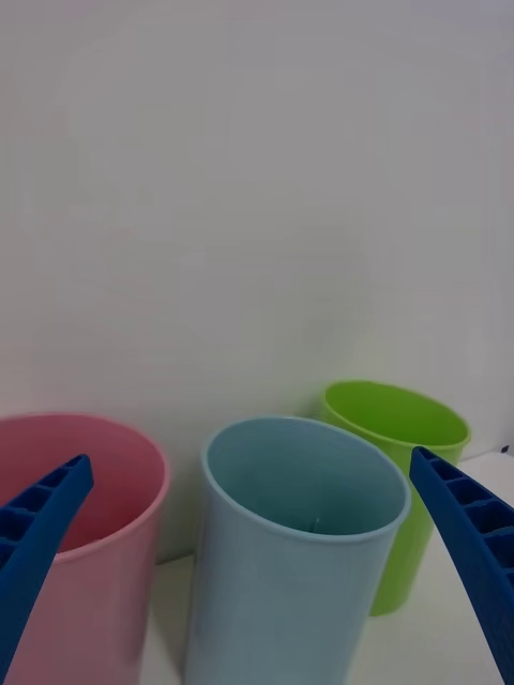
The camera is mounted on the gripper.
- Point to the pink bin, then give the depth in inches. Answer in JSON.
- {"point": [96, 557], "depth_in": 9.2}
